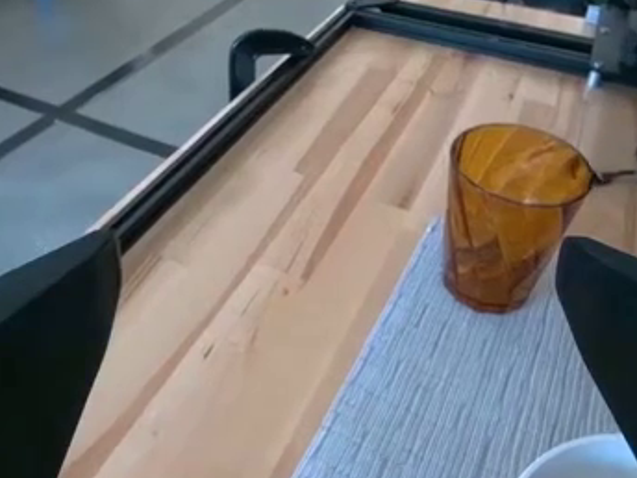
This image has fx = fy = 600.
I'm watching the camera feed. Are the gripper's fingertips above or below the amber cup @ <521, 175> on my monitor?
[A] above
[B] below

B

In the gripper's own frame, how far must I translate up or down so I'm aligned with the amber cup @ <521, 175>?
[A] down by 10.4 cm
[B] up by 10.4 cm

A

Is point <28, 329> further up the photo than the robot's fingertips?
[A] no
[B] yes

A

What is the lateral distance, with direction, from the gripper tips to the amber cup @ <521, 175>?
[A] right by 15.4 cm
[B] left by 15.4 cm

A

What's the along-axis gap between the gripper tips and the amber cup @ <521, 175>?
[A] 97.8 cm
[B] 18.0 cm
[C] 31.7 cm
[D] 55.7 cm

C

